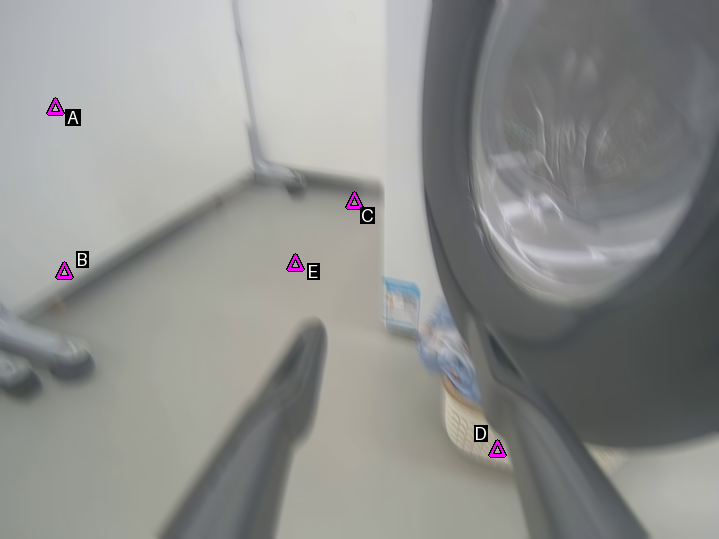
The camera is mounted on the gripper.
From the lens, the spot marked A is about 0.74 metres away.
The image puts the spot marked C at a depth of 1.39 metres.
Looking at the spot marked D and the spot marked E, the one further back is the spot marked E.
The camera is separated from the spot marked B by 0.81 metres.
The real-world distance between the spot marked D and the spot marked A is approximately 0.99 metres.
